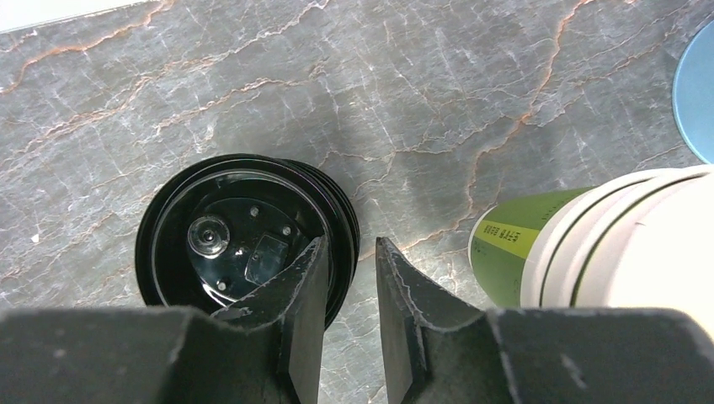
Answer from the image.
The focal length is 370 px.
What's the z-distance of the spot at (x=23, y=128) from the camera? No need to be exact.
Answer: 9 inches
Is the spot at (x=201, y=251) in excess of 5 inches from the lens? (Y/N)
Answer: Y
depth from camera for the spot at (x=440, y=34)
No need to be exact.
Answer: 9 inches
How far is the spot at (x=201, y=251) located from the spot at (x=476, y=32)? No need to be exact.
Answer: 8 inches
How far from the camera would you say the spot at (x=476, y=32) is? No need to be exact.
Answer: 9 inches
